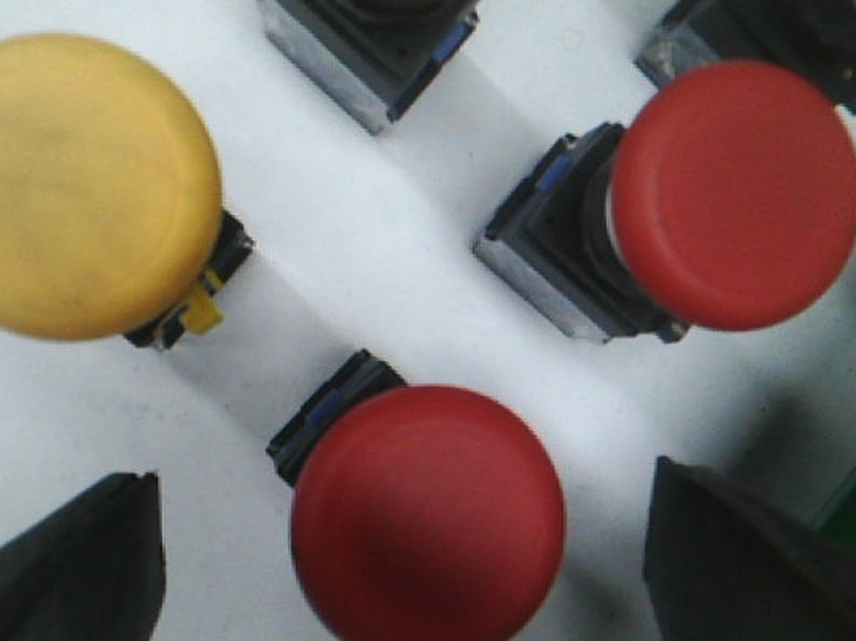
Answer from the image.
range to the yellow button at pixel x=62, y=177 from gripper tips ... 7.1cm
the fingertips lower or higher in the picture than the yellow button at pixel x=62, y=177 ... Lower
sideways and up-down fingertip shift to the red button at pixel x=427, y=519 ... Right: 0.3cm and up: 1.2cm
